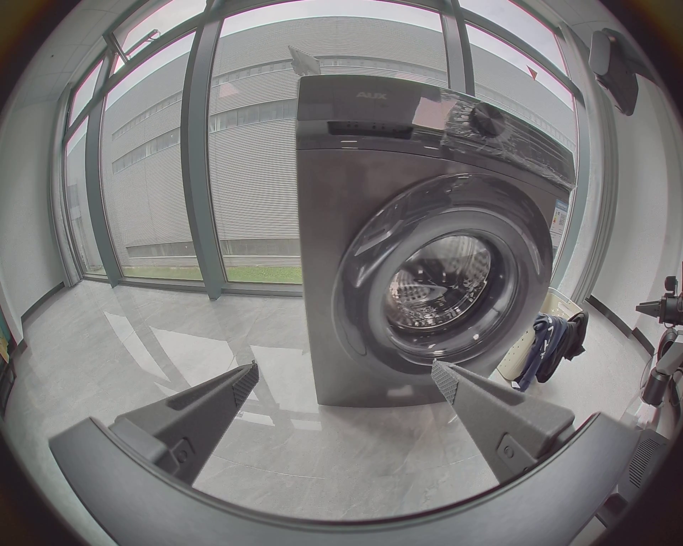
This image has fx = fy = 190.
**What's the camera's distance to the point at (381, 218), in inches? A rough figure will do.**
10 in

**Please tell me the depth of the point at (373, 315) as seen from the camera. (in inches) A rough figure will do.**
13 in

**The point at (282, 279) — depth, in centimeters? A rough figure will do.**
121 cm

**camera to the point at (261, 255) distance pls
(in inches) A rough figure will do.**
45 in

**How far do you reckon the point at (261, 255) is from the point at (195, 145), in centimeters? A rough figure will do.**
79 cm

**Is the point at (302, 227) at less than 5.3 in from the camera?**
no

